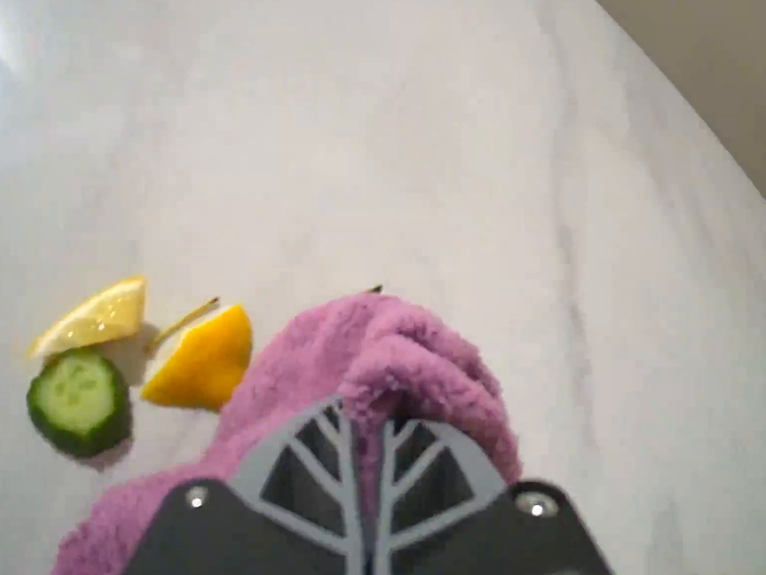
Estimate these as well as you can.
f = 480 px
**Question:** I'm curious how wide the cucumber slice is. Answer in a sentence.
**Answer:** Width-wise, the cucumber slice comes in at 3 centimetres.

**Question:** In this picture, how far from the camera is the cucumber slice? Answer in a sentence.
**Answer:** Relative to the camera, the cucumber slice sits at a depth of 12 centimetres.

